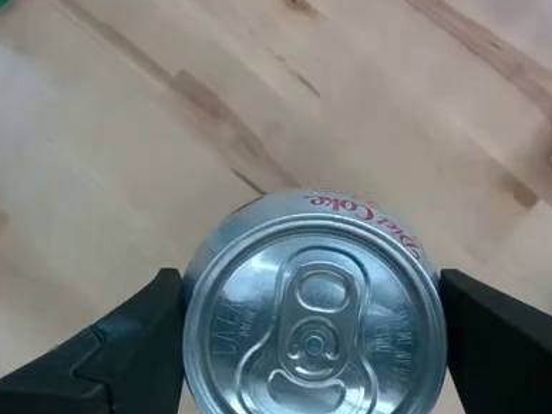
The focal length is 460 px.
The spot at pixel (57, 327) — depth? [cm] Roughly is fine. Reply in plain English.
The spot at pixel (57, 327) is at a depth of 22 centimeters.

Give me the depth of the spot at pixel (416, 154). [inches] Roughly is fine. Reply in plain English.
Along the camera's viewing axis, the spot at pixel (416, 154) is 9 inches out.

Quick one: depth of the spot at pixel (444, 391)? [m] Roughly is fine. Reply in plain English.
In this image, the depth of the spot at pixel (444, 391) is roughly 0.22 meters.

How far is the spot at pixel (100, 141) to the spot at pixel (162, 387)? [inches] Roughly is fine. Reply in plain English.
distance from the spot at pixel (100, 141) to the spot at pixel (162, 387) is roughly 7 inches

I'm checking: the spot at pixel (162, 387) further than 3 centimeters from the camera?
yes

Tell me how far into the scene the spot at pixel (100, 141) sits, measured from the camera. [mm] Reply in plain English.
From the viewpoint of this photo, the spot at pixel (100, 141) is 228 millimeters away.

